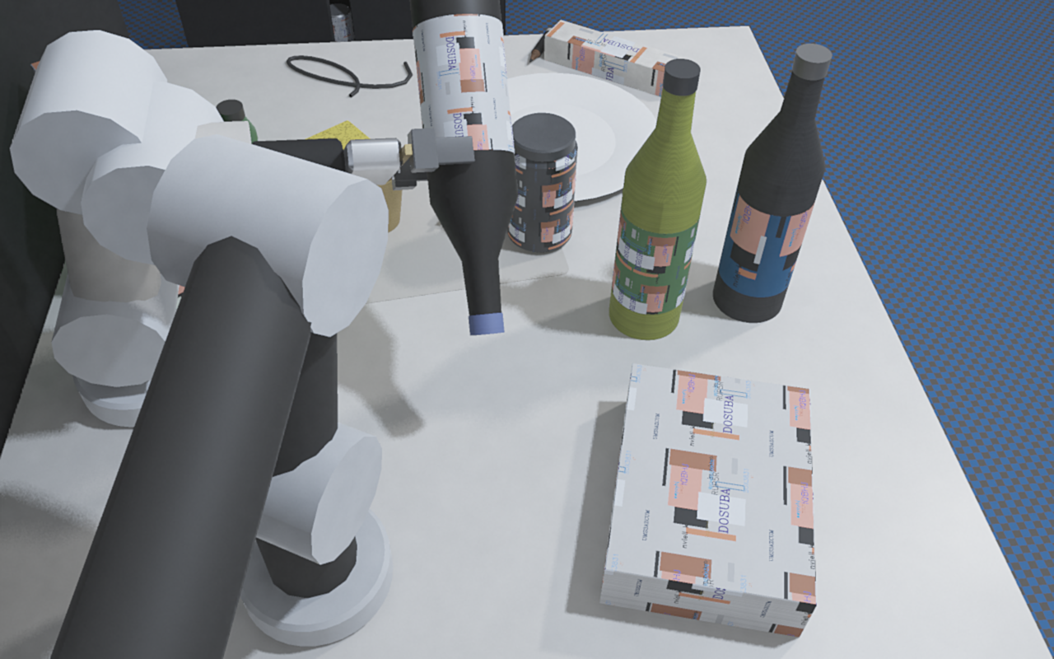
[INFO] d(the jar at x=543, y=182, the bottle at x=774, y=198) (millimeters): 241
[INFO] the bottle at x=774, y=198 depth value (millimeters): 876
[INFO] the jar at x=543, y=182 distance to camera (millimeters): 985
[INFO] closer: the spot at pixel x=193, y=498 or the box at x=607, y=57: spot at pixel x=193, y=498
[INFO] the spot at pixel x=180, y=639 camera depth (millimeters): 419
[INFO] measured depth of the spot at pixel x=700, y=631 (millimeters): 771
